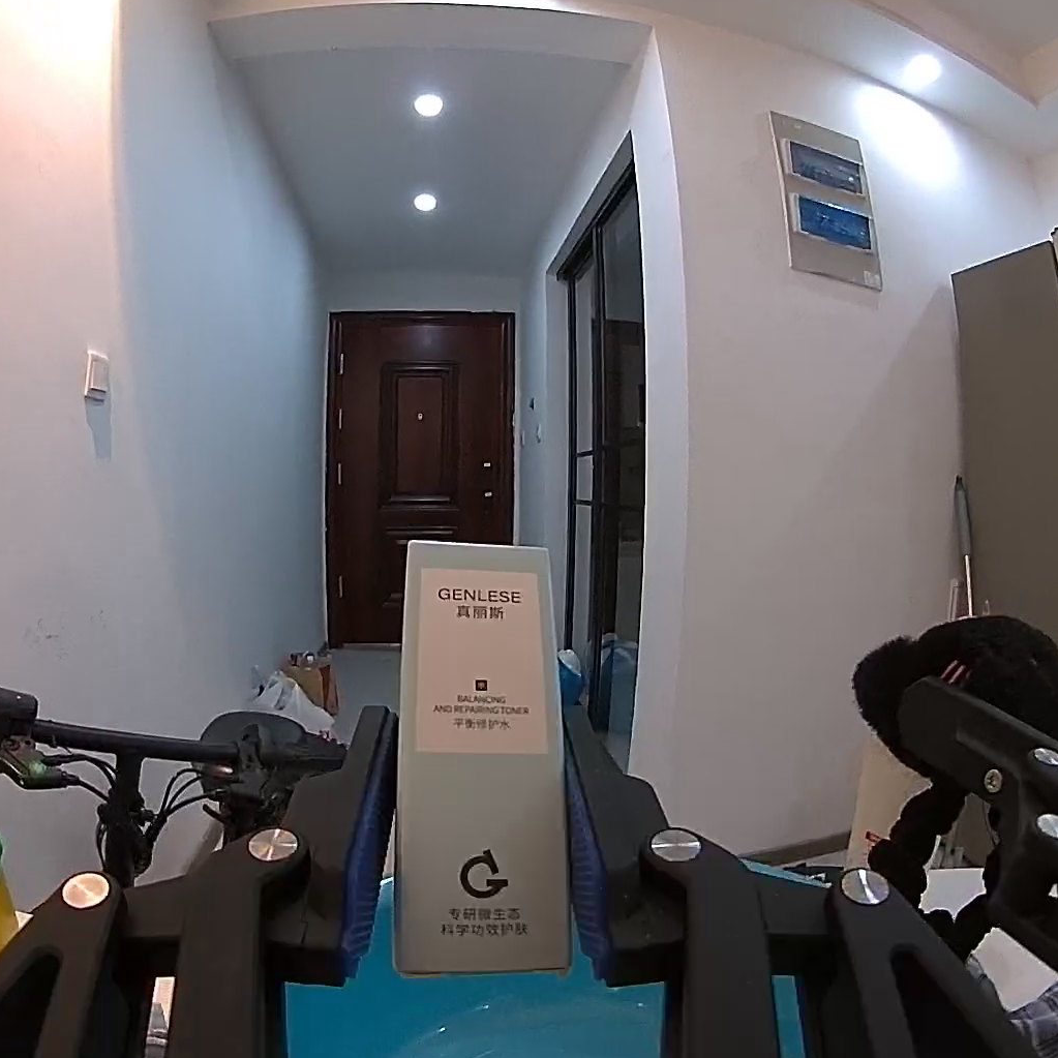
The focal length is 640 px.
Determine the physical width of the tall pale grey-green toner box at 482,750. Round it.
My estimate is 1 in.
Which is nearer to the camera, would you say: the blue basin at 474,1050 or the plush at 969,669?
The plush is the nearer one.
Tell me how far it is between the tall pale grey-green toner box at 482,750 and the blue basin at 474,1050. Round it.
About 12 in apart.
